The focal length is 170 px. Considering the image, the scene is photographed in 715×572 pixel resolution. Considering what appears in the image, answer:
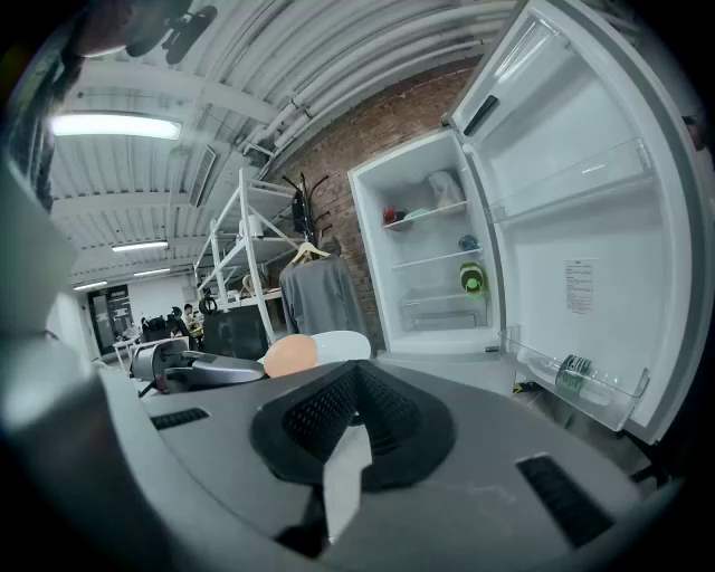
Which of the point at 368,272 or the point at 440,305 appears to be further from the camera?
the point at 368,272

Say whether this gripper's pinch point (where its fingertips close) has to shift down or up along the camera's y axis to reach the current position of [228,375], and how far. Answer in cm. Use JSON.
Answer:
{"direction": "down", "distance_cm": 3.7}

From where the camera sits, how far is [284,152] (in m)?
1.673

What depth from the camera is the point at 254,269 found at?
3.426 feet

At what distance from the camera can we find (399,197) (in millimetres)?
893

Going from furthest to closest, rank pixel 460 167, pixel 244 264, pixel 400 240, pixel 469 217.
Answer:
1. pixel 244 264
2. pixel 400 240
3. pixel 469 217
4. pixel 460 167

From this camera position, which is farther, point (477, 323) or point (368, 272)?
point (368, 272)

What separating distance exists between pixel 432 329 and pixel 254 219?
140.9 cm

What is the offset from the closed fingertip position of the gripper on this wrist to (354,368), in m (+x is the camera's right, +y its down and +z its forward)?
(0.005, 0.000, -0.008)

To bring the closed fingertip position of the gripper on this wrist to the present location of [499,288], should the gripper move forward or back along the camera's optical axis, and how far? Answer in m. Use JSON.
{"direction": "forward", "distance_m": 0.296}

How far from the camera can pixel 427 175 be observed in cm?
70.4

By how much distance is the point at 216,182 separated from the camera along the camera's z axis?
1587 millimetres

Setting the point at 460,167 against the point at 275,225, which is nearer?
the point at 460,167

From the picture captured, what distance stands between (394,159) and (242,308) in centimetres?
130.3

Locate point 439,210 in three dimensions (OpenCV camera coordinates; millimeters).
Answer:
(349, -309, 661)

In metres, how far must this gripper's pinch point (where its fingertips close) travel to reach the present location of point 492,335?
0.648

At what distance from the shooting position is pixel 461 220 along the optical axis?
823mm

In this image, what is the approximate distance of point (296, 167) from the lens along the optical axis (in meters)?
1.606

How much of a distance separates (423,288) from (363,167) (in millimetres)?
745

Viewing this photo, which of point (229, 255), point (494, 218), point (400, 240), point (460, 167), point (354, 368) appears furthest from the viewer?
point (229, 255)

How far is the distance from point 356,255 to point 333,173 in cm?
78.7

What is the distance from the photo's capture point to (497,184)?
32.1cm

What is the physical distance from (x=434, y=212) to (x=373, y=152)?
0.878 m

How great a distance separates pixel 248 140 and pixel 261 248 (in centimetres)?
123.1

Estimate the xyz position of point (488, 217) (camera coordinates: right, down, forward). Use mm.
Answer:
(363, -181, 388)

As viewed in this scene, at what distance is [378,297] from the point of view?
696 mm

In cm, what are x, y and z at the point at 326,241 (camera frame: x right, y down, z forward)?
(-18.6, -23.4, 96.2)
